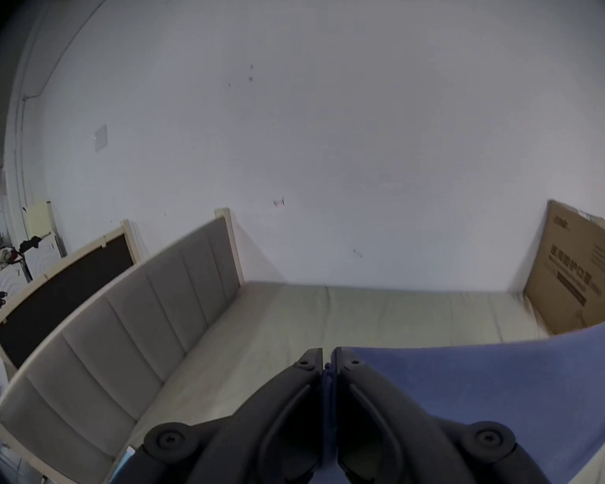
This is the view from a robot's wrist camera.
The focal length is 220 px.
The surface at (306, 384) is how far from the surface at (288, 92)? about 36.1 inches
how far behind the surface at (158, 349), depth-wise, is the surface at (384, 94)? about 3.6 inches
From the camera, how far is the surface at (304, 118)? about 30.2 inches
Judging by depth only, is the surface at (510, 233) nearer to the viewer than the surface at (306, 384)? no
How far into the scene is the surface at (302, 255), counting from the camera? about 39.0 inches
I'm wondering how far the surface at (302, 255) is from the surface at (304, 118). about 22.5 inches
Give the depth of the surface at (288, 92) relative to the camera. about 29.0 inches
